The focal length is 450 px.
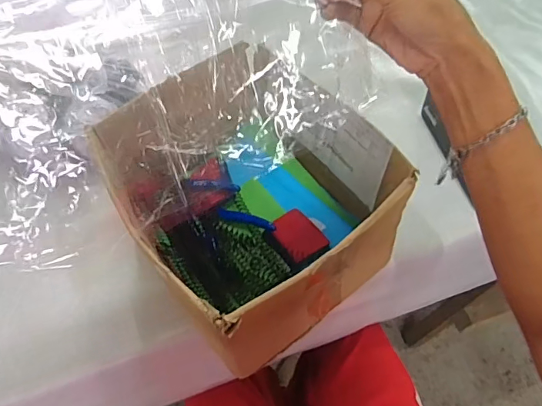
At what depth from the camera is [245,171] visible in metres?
0.616

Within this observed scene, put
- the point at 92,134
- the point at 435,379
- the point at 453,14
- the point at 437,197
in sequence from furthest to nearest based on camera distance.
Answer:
the point at 435,379, the point at 437,197, the point at 92,134, the point at 453,14

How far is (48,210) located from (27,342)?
0.534ft

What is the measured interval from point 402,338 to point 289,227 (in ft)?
2.894

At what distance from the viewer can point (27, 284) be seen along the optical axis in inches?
21.17

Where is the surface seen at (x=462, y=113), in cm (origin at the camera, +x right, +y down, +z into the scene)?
(14.3, -6.7, 34.2)

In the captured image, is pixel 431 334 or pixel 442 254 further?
pixel 431 334

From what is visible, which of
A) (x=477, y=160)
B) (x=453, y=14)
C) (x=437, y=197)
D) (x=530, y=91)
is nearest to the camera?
(x=453, y=14)

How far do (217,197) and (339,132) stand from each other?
6.97 inches

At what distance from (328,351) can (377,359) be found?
0.099 meters

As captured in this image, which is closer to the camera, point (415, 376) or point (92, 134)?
point (92, 134)

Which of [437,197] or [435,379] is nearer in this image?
[437,197]

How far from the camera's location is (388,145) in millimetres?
461

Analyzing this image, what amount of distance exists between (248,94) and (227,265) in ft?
0.743

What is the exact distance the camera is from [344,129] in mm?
518

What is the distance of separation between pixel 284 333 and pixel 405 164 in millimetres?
208

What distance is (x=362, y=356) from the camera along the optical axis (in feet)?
2.222

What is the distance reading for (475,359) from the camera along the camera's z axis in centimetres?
122.0

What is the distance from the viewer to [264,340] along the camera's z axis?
435mm

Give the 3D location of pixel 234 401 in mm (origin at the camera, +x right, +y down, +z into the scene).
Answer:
(-54, 289, 654)

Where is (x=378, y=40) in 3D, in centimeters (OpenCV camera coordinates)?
(8.5, -12.9, 36.0)

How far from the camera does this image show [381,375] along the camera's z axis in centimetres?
64.7

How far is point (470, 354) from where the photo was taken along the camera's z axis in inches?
48.35
